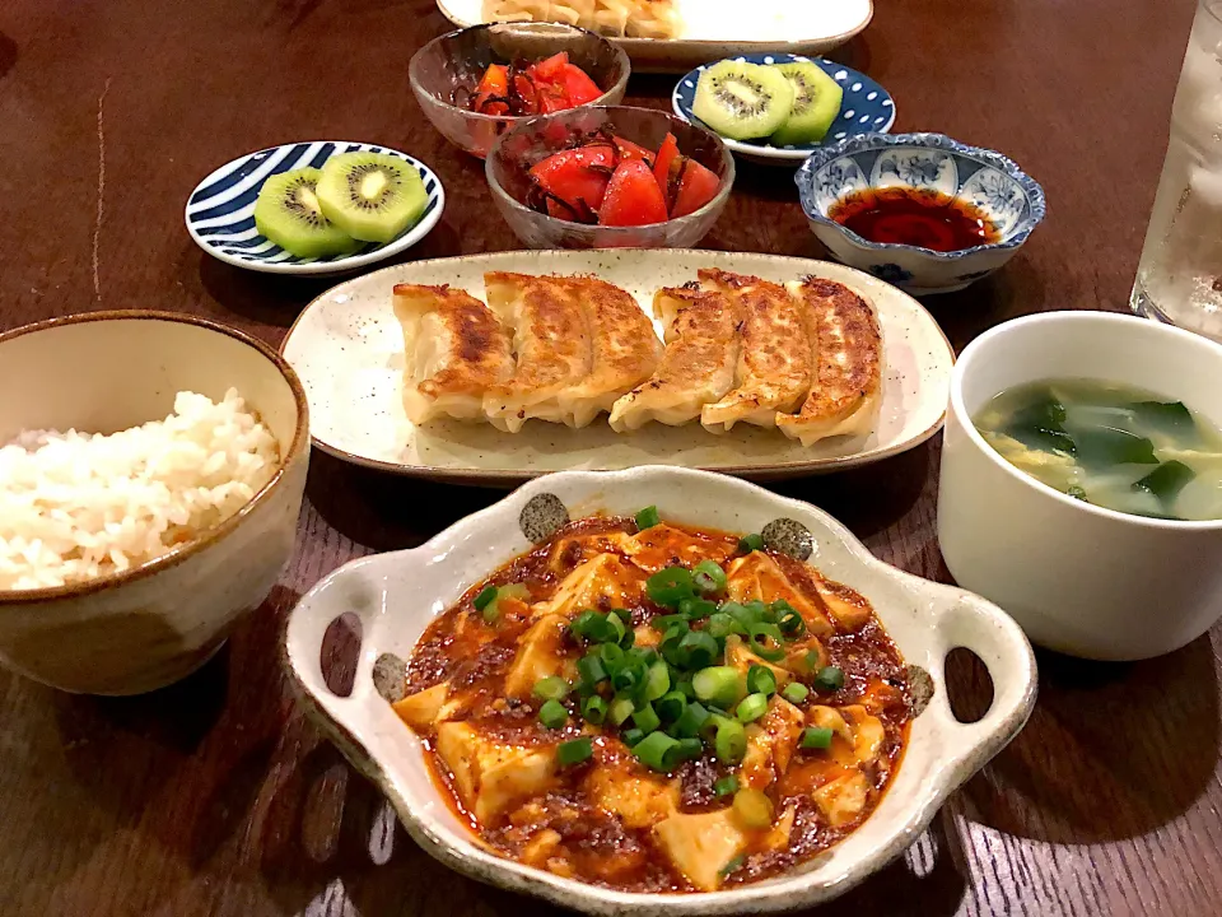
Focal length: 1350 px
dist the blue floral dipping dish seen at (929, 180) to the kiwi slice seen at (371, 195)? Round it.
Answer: 0.25 m.
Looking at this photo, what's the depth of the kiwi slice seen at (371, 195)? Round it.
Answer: 0.60 m.
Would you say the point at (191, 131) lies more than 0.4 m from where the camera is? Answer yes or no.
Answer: Yes.
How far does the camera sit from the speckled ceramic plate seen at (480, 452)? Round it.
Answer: 0.50 m.
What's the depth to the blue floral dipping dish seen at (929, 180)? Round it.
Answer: 0.61 m.
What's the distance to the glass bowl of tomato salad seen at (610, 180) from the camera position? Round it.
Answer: 0.60 m.
